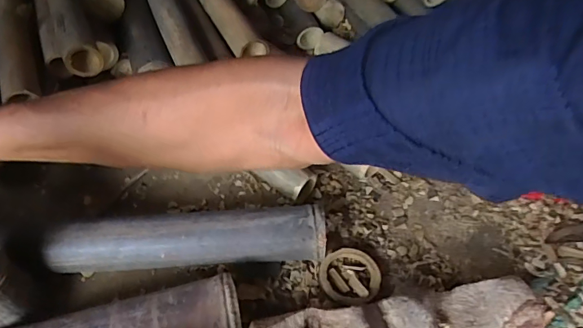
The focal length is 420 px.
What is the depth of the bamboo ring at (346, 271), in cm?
56.5
